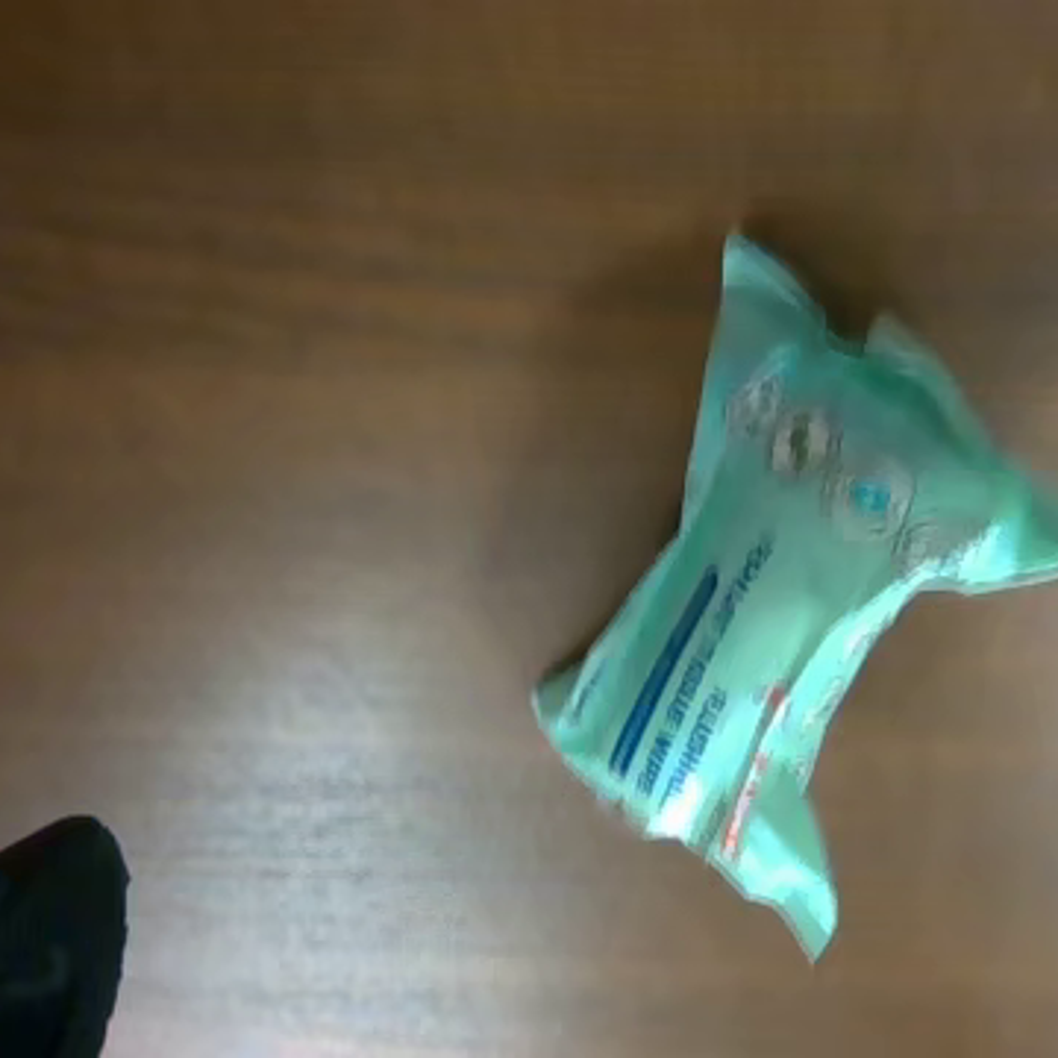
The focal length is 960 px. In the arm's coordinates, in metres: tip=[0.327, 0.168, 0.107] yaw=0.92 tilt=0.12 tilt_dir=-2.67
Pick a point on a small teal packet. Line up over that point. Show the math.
Small teal packet: pixel (862, 504)
Going straight down, the gripper lands at: (702, 544)
Gap right in the picture ≈ 0.026 m
Gap up in the picture ≈ 0.012 m
Picture right, in the arm's axes = (cos(yaw), sin(yaw)) = (cos(0.92), sin(0.92)) = (0.606, 0.796)
Picture up, in the arm's axes = (-sin(yaw), cos(yaw)) = (-0.796, 0.606)
Move = gap right × picture right + gap up × picture up = 0.026 × (0.606, 0.796) + 0.012 × (-0.796, 0.606) = (0.006, 0.028) m
New position = tip + move = (0.327, 0.168) + (0.006, 0.028) = (0.333, 0.196) m
Length of the move = √(0.006² + 0.028²) = 0.029 m
Lined up before the move (within 0.02 m)? 0.029 ≥ 0.02, so no
